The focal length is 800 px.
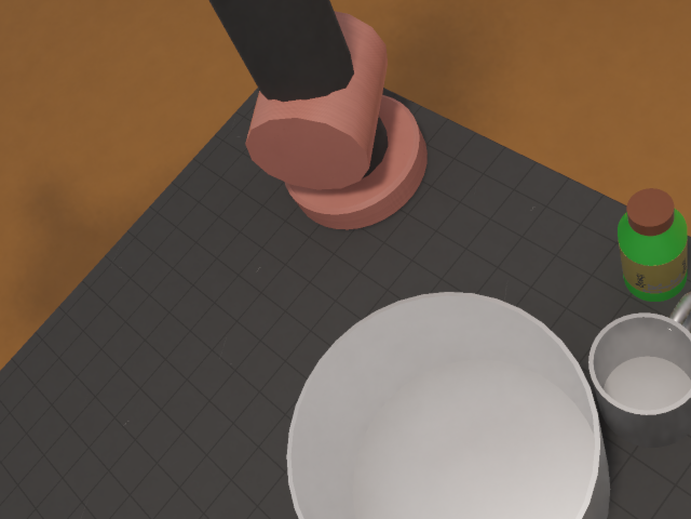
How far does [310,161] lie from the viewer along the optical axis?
0.667 m

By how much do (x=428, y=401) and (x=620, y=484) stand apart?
0.504 feet

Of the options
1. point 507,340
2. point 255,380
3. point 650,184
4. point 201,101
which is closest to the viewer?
point 507,340

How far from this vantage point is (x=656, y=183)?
4.496 feet

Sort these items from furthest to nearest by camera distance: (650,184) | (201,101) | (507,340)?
(201,101), (650,184), (507,340)

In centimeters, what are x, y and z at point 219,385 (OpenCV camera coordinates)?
(-11.1, 11.1, 71.1)

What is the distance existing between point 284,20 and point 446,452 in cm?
33.7

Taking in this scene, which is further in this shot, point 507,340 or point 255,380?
point 255,380

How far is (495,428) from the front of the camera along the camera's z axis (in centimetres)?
60.2

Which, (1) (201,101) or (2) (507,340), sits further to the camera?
(1) (201,101)

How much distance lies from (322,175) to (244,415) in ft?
0.707

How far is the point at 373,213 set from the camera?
2.351ft

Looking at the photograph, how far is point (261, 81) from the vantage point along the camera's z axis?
61.6 cm

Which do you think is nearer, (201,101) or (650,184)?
(650,184)

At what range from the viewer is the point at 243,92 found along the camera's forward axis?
72.49 inches

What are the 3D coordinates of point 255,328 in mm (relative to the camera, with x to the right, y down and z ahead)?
(-82, 62, 727)

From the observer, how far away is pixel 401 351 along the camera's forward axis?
0.605 meters

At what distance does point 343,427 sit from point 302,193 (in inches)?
9.13

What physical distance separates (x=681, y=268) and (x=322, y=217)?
31.0 cm

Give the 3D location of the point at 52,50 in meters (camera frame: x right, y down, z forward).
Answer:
(-0.793, -0.566, 2.184)

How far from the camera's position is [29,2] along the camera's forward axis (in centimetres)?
233.6

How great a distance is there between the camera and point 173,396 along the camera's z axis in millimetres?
723

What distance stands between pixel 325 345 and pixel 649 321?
0.899 feet
